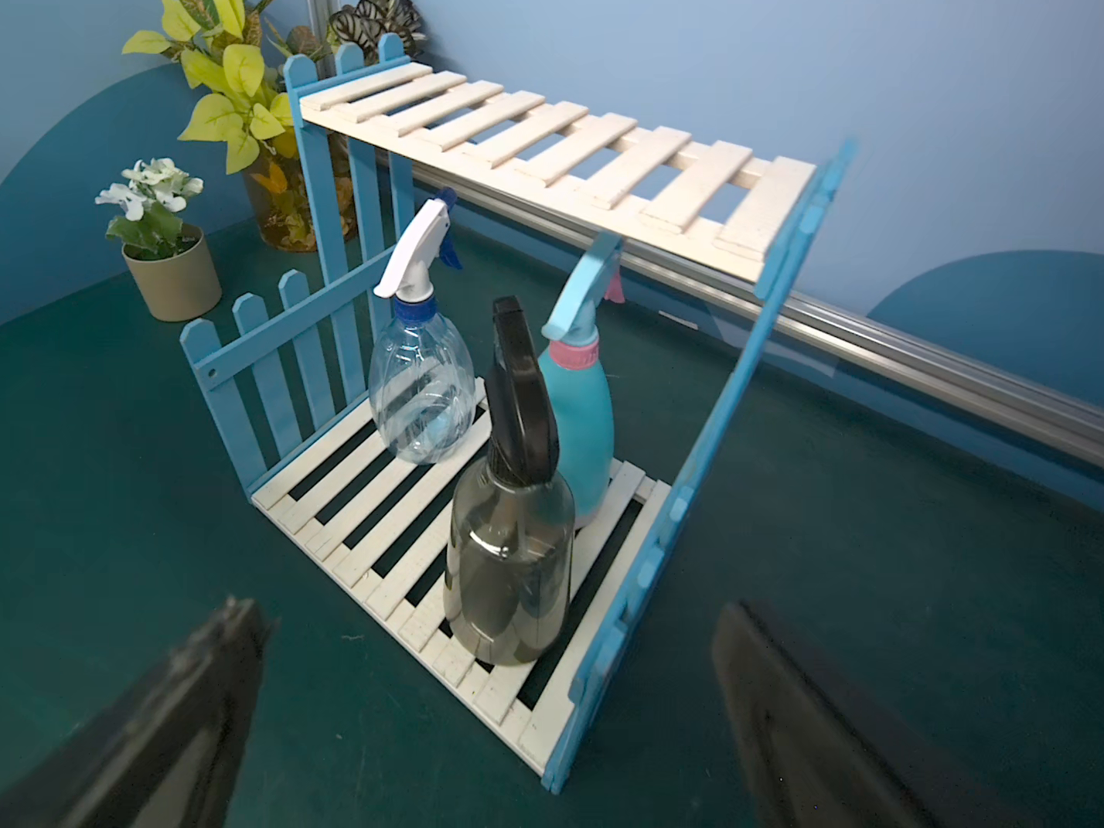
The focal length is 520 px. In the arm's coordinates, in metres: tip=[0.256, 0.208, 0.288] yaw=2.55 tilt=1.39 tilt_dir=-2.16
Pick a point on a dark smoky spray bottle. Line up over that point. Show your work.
Dark smoky spray bottle: at (509, 546)
Going straight down, the gripper lands: below the picture
Error right in the picture ≈ 0.017 m
Error up in the picture ≈ 0.121 m
Picture right, in the arm's axes = (cos(yaw), sin(yaw)) = (cos(2.55), sin(2.55)) = (-0.830, 0.558)
Picture up, in the arm's axes = (-sin(yaw), cos(yaw)) = (-0.558, -0.830)
Move = error right × picture right + error up × picture up = 0.017 × (-0.830, 0.558) + 0.121 × (-0.558, -0.830) = (-0.082, -0.091) m
New position = tip + move = (0.256, 0.208) + (-0.082, -0.091) = (0.174, 0.117) m
Distance to move = √((-0.082)² + (-0.091)²) = 0.122 m
Lined up already (within 0.02 m)? 0.122 ≥ 0.02, so no
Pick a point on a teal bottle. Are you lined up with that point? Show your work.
Teal bottle: at (582, 419)
Going straight down, the gripper lands: below the picture
Error right in the picture ≈ 0.071 m
Error up in the picture ≈ 0.212 m
Picture right, in the arm's axes = (cos(yaw), sin(yaw)) = (cos(2.55), sin(2.55)) = (-0.830, 0.558)
Picture up, in the arm's axes = (-sin(yaw), cos(yaw)) = (-0.558, -0.830)
Move = error right × picture right + error up × picture up = 0.071 × (-0.830, 0.558) + 0.212 × (-0.558, -0.830) = (-0.177, -0.136) m
New position = tip + move = (0.256, 0.208) + (-0.177, -0.136) = (0.079, 0.072) m
Distance to move = √((-0.177)² + (-0.136)²) = 0.223 m
Lined up (within 0.02 m)? 0.223 ≥ 0.02, so no
